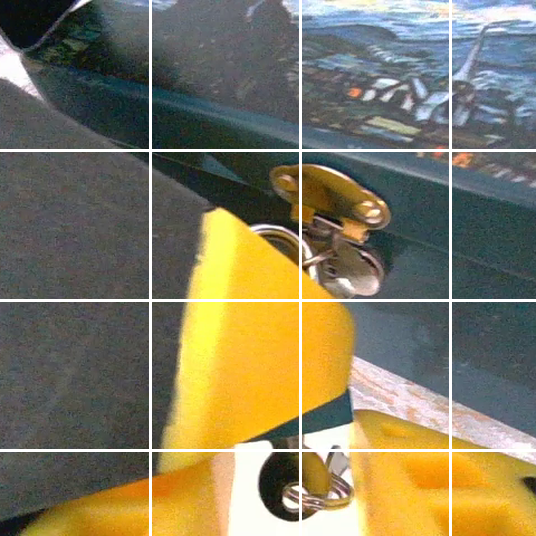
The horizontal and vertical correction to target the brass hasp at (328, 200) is 0.7 cm to the right and 4.7 cm up.
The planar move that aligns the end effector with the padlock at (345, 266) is 1.1 cm to the right and 3.1 cm up.
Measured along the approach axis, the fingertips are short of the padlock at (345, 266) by 1.9 cm.
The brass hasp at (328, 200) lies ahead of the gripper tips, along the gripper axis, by 1.6 cm.
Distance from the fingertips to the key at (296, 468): 0.8 cm.
